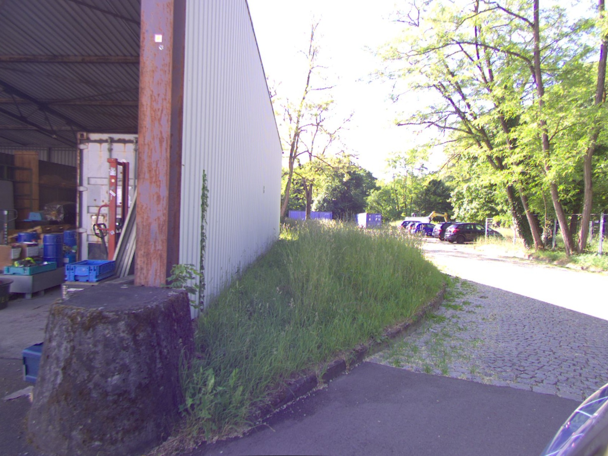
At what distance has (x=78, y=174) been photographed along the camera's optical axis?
626 cm

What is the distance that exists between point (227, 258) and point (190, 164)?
7.58ft

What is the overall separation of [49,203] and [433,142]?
18.9m

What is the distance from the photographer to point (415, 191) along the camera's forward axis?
74.4 metres

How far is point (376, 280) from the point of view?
6.26m

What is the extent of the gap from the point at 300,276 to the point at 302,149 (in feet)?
75.5

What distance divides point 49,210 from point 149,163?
29.6 feet

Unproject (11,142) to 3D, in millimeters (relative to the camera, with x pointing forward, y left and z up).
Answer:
(17579, 14199, 3989)

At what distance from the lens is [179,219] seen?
371 cm

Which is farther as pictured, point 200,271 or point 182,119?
point 200,271

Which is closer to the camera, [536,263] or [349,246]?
[349,246]

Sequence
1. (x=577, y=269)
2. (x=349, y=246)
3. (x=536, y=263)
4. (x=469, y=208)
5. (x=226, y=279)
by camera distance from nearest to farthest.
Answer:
(x=226, y=279), (x=349, y=246), (x=577, y=269), (x=536, y=263), (x=469, y=208)

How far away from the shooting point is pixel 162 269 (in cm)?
359

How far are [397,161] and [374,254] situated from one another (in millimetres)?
69479

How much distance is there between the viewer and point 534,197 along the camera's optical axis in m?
18.5

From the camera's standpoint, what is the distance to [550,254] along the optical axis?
18.0 m

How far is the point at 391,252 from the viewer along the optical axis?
8257 mm

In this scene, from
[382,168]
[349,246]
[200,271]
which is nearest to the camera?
[200,271]

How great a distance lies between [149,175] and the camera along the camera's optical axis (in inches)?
133

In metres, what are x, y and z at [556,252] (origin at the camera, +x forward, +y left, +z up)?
(17.98, -11.59, -1.07)

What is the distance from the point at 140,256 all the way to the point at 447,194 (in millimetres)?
75143

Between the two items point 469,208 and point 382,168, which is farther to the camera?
point 382,168

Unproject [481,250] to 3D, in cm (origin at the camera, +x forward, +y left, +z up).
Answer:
(2222, -1016, -122)
